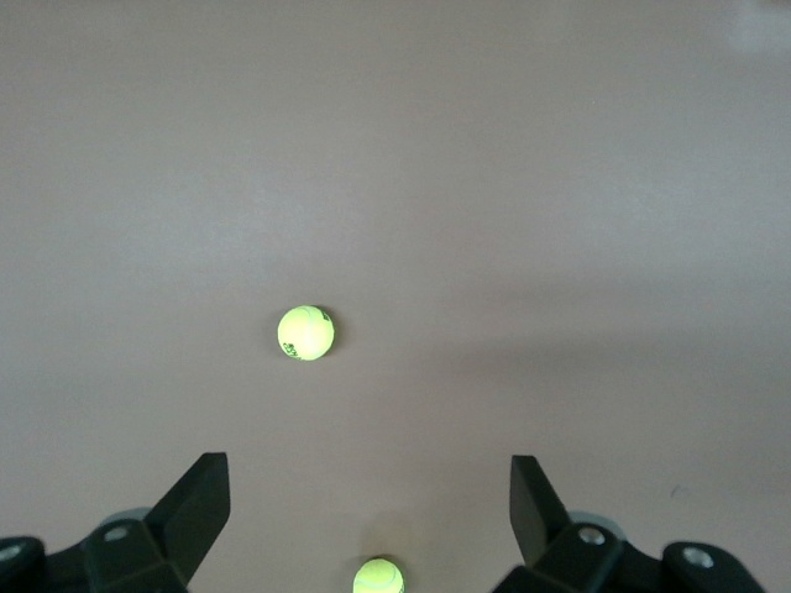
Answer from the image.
[request] From the fingertips, how far forward (along the gripper axis) is the tennis ball at [305, 332]? Round it.
[reply] approximately 0.42 m
[request] How far must I translate sideways so my jaws align with the tennis ball at [305, 332]? Round it.
[reply] left: 0.10 m
